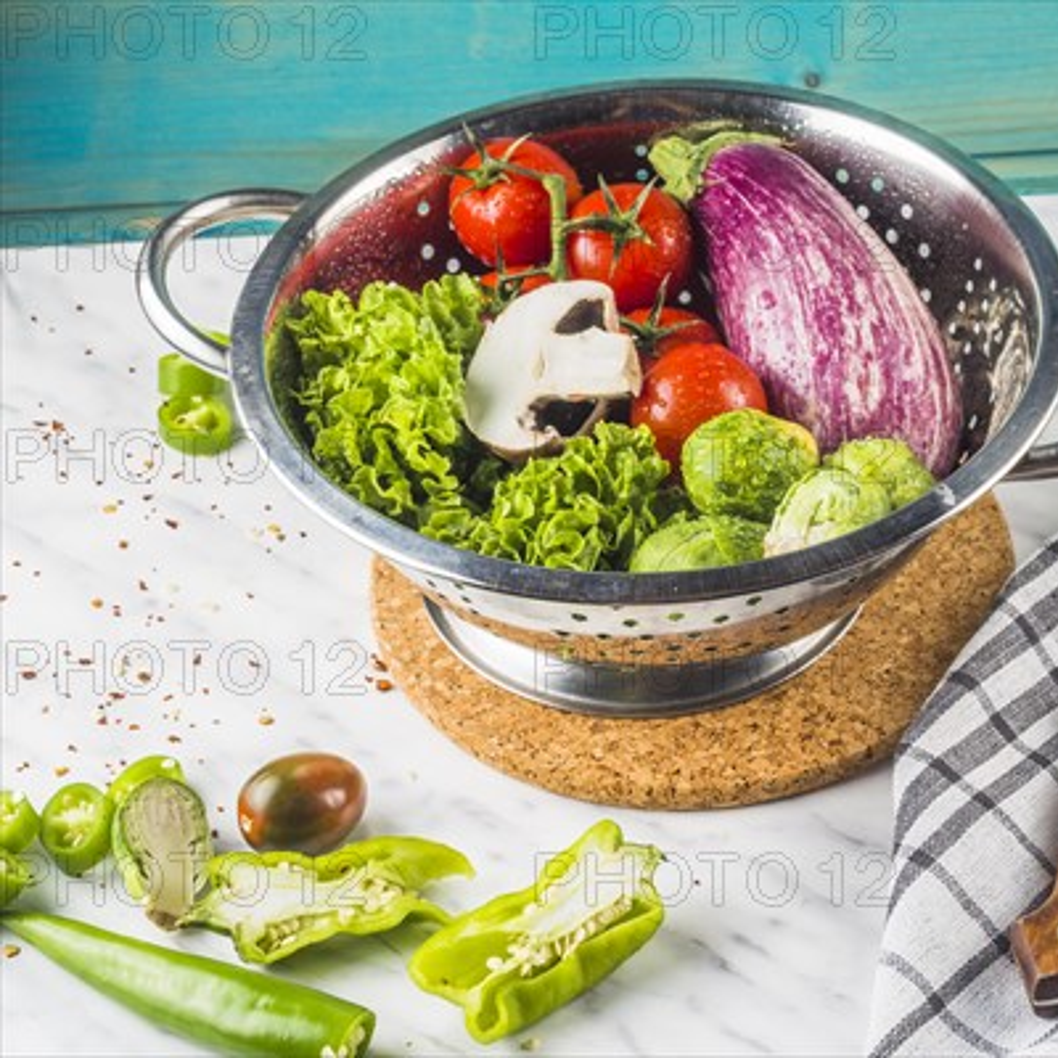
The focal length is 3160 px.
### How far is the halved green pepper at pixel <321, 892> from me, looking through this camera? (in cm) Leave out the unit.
81.8

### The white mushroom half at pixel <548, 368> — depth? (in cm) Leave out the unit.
88.9

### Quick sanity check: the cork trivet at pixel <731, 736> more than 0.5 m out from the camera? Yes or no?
yes

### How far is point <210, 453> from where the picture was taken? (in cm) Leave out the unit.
97.0

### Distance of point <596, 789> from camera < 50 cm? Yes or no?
no

